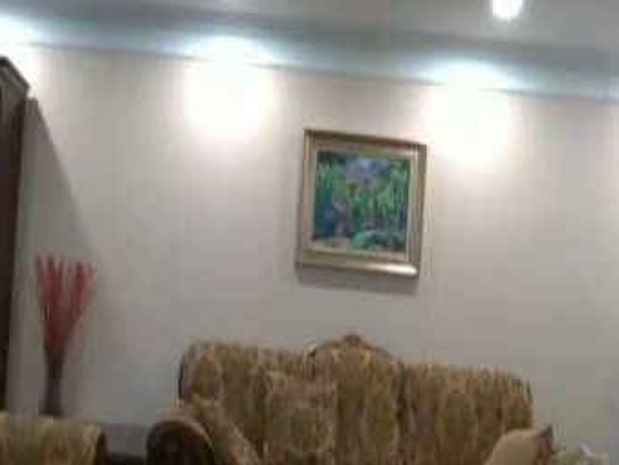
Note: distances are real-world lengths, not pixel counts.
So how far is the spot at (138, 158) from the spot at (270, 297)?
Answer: Around 1.07 m.
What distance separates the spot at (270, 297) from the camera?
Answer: Looks like 3.75 m.
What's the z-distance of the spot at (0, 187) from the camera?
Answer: About 3.30 m.
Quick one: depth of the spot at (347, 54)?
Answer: Approximately 3.96 m.
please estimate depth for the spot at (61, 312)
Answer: Close to 3.40 m.
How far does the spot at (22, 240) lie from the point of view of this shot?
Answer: That's 3.55 m.
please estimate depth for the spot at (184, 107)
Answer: The camera is 3.79 m from the spot at (184, 107).
